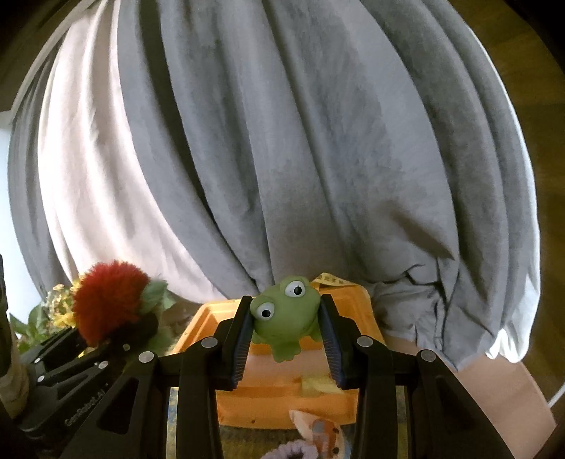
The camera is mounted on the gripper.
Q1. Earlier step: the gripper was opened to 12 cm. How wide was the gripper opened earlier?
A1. 12 cm

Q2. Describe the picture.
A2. A black gripper holds a green toy in front of an orange plastic container, with long grey and pale curtains hanging behind.

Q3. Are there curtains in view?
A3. Yes, there are.

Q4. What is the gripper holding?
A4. The gripper is holding a green frog toy with big white eyes.

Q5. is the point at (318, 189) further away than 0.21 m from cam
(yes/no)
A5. Yes

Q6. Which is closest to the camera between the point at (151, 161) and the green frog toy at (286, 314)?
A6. green frog toy at (286, 314)

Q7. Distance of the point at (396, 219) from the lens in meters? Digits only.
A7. 0.292

